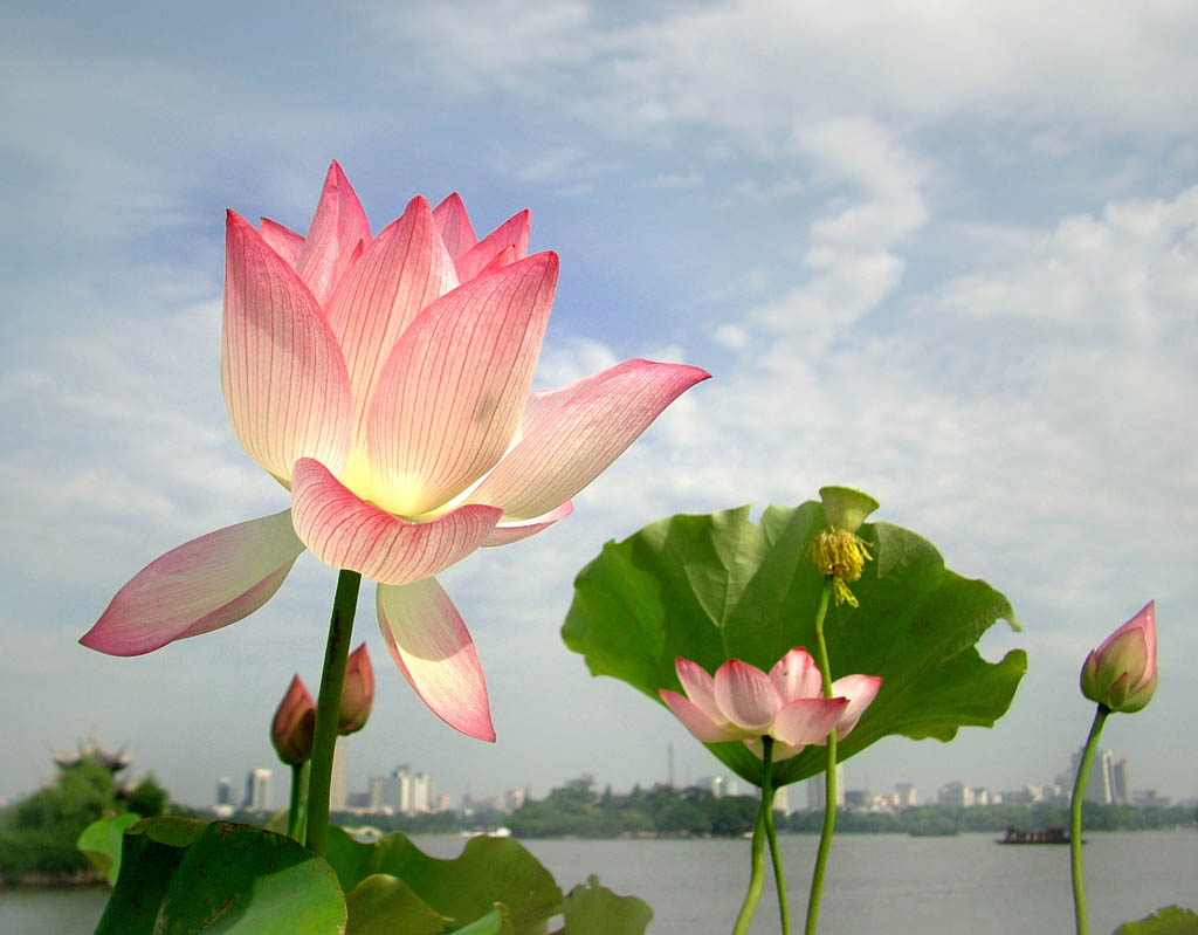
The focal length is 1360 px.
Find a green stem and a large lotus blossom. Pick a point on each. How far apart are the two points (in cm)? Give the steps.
Green stem: pixel (330, 708), depth: about 51.0 cm
Large lotus blossom: pixel (388, 427), depth: about 52.6 cm
Offset across the image: about 10.8 cm
Depth offset = 52.6 - 51.0 = 1.6 cm
Straight-line distance = sqrt(offset across the image^2 + depth offset^2) = sqrt(10.8^2 + 1.6^2) = 10.9 cm
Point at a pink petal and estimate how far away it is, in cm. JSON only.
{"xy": [279, 359], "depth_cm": 51.5}
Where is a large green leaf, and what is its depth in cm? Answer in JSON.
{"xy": [778, 610], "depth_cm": 101.2}
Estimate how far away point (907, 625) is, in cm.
98.3
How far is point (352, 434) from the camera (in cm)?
54.0
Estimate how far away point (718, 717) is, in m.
0.844
